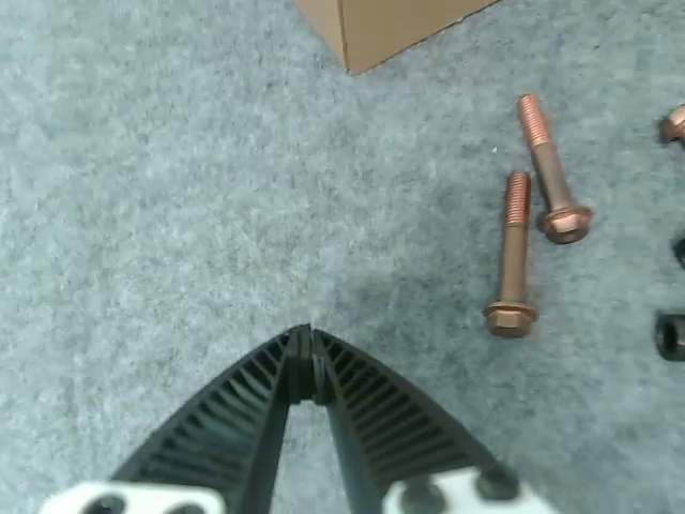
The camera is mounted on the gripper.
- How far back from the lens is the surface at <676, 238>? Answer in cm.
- 20.6 cm
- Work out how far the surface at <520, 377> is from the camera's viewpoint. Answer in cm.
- 19.3 cm
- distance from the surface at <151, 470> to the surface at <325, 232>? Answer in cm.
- 15.2 cm
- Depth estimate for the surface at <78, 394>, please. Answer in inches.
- 8.2 in
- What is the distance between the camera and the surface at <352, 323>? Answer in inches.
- 8.2 in
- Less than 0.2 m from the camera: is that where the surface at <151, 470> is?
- Yep
